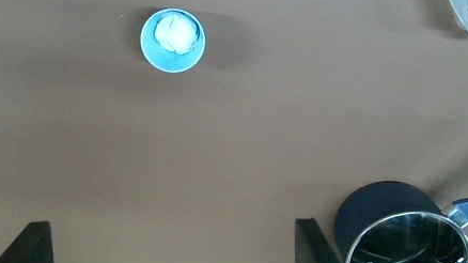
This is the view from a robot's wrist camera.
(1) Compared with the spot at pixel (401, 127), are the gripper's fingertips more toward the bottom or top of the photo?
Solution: bottom
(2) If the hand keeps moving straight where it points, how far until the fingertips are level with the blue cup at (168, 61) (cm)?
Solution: 36.8 centimeters
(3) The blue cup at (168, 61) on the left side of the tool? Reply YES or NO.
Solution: YES
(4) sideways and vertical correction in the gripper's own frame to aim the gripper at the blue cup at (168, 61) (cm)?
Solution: left by 2.9 centimeters / up by 3.4 centimeters
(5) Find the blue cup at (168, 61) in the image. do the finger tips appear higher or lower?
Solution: lower
